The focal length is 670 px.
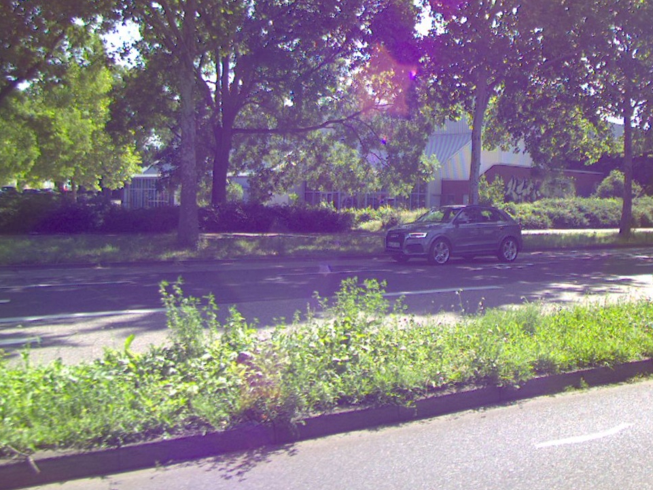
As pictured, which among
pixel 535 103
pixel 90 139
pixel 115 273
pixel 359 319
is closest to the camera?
pixel 359 319

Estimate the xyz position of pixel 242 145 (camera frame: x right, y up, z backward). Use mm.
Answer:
(-4619, 5317, -36765)

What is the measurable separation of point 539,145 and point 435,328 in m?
29.3

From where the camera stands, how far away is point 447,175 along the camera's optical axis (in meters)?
47.6

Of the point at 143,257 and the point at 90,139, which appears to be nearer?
the point at 143,257

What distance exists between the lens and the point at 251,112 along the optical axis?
1466 inches

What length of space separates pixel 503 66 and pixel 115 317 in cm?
1976

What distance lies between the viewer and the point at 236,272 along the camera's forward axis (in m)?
13.7

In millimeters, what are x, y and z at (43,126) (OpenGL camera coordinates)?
(-13918, 5690, -33314)

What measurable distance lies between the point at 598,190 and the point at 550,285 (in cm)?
4272

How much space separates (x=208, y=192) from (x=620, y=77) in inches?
735

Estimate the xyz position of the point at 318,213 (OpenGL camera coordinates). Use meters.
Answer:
(-0.35, 1.38, -30.35)

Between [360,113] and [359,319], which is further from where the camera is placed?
[360,113]

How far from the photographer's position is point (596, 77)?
28.0 m

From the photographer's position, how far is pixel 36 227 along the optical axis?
24.5 meters

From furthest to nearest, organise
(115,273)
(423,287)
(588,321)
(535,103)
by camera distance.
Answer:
(535,103) → (115,273) → (423,287) → (588,321)

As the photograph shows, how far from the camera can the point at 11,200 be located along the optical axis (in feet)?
80.4

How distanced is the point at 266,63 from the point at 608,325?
20.1 m

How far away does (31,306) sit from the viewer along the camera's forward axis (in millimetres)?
9196

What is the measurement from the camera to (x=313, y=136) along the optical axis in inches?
1345

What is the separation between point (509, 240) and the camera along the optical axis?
19.1 metres

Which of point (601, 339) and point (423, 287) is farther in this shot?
point (423, 287)

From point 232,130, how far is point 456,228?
19408mm
